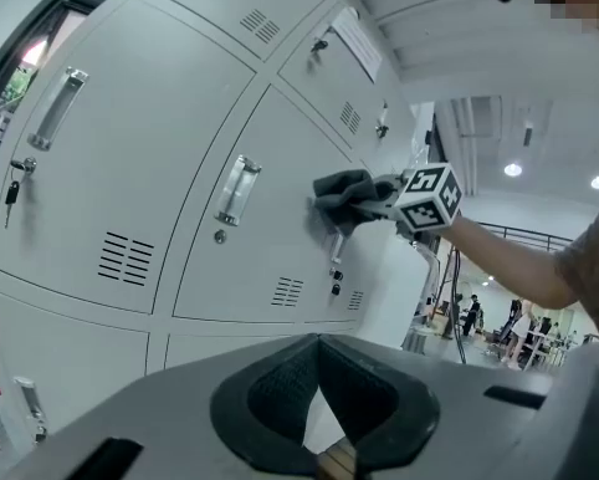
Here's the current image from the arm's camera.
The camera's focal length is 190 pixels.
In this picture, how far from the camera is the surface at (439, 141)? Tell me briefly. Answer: Close to 3.81 metres.
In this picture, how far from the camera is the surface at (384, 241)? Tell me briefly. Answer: Close to 0.63 metres.
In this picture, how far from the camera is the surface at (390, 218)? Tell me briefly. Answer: Close to 0.29 metres.
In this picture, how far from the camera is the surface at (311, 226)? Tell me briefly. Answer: Close to 0.40 metres.
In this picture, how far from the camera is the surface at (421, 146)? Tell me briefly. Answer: Close to 1.95 metres.
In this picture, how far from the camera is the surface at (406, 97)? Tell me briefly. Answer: Close to 1.27 metres.
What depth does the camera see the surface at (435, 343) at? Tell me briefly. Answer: 3.09 metres, roughly.
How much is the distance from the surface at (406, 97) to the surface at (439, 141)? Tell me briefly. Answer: approx 3.91 metres
